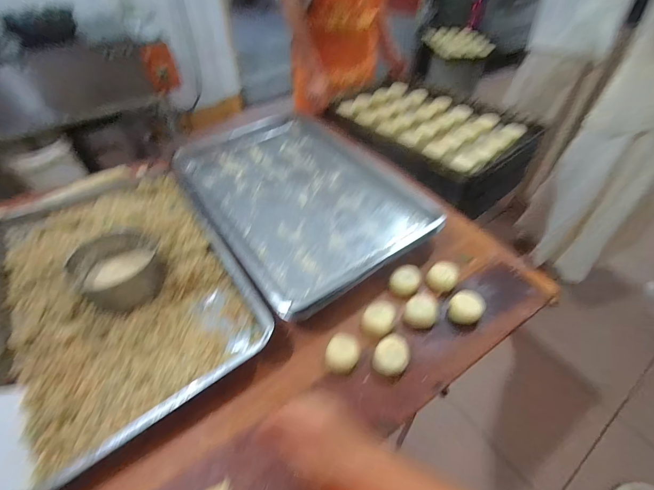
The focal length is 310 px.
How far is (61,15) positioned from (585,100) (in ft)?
7.376

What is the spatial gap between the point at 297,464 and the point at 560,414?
106.6cm

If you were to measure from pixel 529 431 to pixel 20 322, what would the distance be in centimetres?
136.7

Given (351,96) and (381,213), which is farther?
(351,96)

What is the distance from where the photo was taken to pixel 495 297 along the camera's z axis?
1.964 feet

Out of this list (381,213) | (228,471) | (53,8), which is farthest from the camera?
(53,8)

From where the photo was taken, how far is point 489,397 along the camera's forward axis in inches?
42.73

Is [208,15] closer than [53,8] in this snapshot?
No

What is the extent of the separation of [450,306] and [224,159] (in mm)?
683

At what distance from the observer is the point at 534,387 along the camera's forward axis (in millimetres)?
1048

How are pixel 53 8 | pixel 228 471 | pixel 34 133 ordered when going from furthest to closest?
pixel 34 133, pixel 53 8, pixel 228 471

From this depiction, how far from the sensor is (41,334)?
50.7cm

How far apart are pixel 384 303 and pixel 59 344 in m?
0.536

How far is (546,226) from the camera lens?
3.759 ft

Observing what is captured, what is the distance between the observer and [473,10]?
7.200ft

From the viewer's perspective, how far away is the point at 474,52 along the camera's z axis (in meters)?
2.043

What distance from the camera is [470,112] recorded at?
103.5 centimetres

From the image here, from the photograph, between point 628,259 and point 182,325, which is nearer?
point 182,325

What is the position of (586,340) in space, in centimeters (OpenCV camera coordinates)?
(111.3, 40.9, 132.8)

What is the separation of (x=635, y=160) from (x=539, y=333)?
0.837 m

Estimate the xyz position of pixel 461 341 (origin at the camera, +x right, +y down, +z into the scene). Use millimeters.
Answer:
(233, 167, 534)

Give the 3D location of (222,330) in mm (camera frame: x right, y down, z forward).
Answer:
(-181, 148, 535)

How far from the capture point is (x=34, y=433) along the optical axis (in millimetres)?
434
